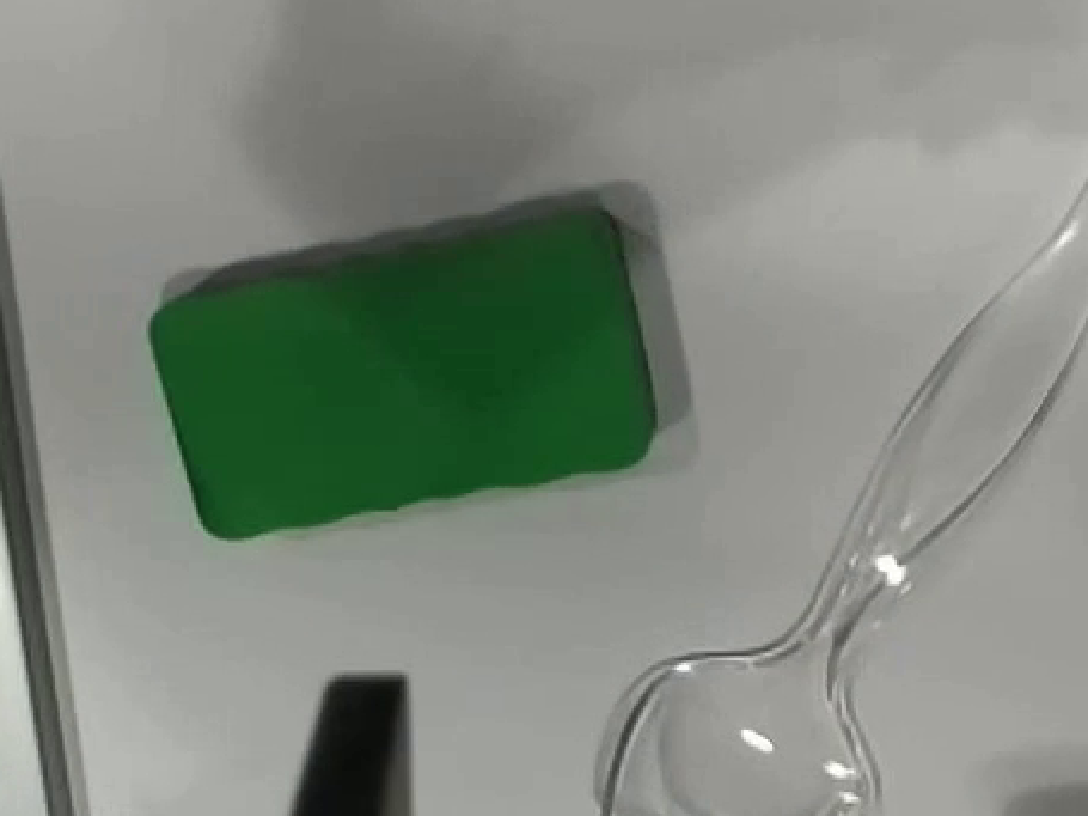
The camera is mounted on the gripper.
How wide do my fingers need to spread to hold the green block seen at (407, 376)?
About 59 mm.
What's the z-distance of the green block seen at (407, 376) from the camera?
Its depth is about 377 mm.
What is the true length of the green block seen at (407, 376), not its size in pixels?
It's about 113 mm long.
